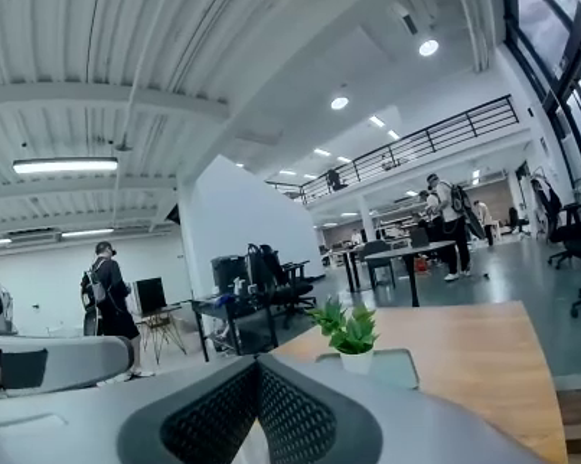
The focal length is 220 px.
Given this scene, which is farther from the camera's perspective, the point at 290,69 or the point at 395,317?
the point at 290,69

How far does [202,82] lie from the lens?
173.7 cm

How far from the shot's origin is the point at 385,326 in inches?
37.63

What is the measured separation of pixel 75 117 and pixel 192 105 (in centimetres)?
120.9

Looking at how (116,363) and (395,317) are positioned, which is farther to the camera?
(395,317)

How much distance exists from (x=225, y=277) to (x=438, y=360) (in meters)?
3.25

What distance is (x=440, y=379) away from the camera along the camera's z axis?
48.4 centimetres

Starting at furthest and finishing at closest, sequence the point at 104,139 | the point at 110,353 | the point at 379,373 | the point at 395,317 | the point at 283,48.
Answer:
the point at 104,139 > the point at 283,48 > the point at 395,317 > the point at 379,373 > the point at 110,353

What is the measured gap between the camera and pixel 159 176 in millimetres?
3215

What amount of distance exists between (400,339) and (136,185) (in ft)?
12.44

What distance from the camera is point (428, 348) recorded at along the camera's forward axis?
670 millimetres

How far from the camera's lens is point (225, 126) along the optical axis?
2169 millimetres

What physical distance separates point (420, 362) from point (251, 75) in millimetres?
2312

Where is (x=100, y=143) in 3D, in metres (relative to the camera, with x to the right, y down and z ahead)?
(-2.182, -1.106, 1.906)

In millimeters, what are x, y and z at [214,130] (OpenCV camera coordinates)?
(-851, -1188, 2300)

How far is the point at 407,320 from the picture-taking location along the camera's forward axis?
3.148 ft

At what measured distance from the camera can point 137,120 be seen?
1877mm

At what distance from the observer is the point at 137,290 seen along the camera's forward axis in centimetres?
256.2

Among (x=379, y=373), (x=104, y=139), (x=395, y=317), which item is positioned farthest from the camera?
(x=104, y=139)

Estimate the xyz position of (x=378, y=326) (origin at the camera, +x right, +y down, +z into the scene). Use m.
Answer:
(0.437, 0.450, 0.978)

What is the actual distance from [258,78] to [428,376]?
2.25m

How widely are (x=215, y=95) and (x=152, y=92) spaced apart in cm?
63.5

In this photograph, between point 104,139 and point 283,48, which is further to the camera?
point 104,139
